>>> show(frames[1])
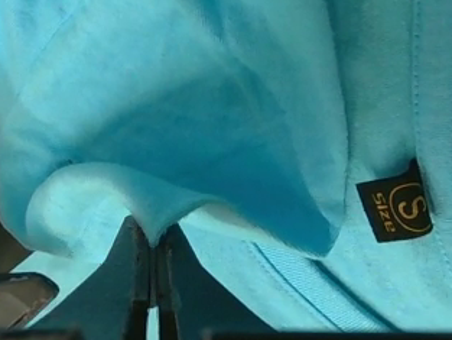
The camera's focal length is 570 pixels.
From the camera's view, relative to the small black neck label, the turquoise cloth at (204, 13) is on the left.
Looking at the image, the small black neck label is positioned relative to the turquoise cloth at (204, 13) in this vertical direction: down.
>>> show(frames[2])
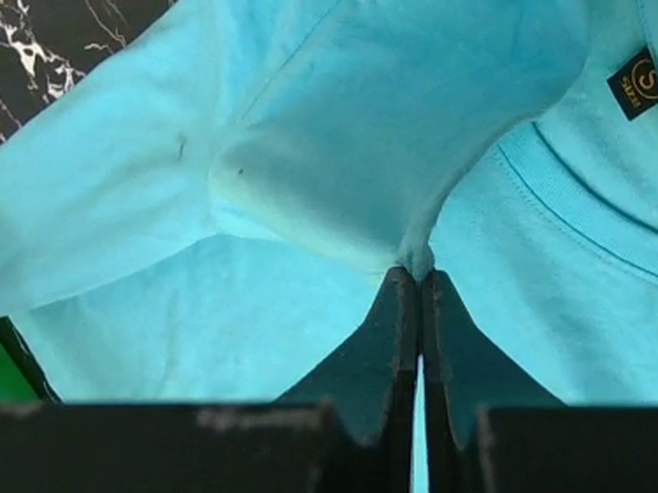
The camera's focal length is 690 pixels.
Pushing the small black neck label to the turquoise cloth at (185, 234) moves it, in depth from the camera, farther
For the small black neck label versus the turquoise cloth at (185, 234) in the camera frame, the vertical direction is up.
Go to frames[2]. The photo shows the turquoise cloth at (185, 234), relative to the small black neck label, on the left.
